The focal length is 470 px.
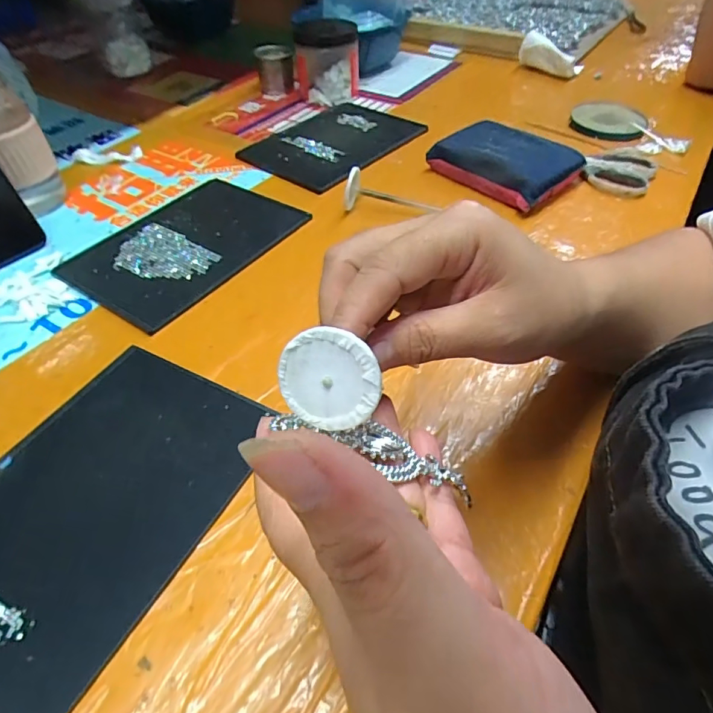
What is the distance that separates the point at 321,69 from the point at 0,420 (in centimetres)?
60.8

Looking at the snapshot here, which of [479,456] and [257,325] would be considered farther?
[257,325]

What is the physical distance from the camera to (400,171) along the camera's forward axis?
1.767 ft

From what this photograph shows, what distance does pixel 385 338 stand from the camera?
0.578 feet

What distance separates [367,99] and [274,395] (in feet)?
1.768

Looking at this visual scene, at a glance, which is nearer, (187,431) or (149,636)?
(149,636)

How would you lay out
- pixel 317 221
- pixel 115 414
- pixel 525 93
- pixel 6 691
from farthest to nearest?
pixel 525 93
pixel 317 221
pixel 115 414
pixel 6 691

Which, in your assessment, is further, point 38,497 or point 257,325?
point 257,325

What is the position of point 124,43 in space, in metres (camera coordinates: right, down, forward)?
(-0.356, -0.479, 0.726)

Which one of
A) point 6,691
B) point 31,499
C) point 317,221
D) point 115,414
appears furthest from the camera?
point 317,221

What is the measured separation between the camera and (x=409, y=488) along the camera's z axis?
0.524 ft

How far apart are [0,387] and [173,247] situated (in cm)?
18.2

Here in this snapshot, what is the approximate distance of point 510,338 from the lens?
17.9cm

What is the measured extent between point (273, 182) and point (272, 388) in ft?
0.976

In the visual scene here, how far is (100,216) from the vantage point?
50.3 centimetres

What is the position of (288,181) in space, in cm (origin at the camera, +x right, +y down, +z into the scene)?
(-7.7, -19.6, 53.1)

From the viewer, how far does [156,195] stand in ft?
1.713

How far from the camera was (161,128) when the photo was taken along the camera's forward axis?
64.4cm

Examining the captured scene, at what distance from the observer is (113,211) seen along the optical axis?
1.668ft

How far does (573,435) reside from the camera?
12.02 inches

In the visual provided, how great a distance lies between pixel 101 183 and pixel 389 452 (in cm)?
54.0

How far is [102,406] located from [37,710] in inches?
6.57

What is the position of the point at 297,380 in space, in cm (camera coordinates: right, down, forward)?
(-2.0, 0.8, 15.7)
